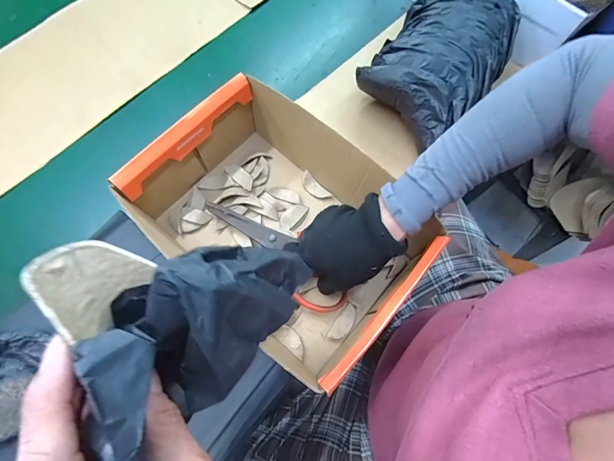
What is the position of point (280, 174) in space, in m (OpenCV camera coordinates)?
(-0.037, -0.078, 0.469)

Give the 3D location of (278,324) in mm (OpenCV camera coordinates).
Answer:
(-16, 53, 190)

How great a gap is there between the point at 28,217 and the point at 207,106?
1.072 feet

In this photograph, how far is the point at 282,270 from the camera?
21.3 cm

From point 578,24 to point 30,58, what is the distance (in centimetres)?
86.7

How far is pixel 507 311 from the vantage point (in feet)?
0.728

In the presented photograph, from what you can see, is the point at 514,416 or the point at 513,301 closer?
the point at 514,416

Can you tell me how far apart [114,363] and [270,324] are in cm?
8.1

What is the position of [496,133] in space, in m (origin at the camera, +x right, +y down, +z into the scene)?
(0.155, -0.080, 0.276)

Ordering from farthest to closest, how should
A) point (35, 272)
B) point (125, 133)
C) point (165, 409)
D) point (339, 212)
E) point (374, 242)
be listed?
point (125, 133), point (339, 212), point (374, 242), point (165, 409), point (35, 272)

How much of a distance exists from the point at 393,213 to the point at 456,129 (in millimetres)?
91

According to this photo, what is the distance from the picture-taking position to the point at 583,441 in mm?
170

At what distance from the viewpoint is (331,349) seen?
1.314 feet

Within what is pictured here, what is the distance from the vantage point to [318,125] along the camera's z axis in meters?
0.379

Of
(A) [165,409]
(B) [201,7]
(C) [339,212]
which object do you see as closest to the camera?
(A) [165,409]

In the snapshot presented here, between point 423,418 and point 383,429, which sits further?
point 383,429

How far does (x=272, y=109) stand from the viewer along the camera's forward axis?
16.31 inches

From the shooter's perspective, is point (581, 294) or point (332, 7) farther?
point (332, 7)

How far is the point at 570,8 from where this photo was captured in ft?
1.501

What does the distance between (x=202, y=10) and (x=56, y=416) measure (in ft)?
2.248

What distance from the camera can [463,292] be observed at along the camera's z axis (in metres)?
0.454

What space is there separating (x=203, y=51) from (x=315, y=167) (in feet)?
1.056

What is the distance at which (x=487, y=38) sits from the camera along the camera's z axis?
17.82 inches
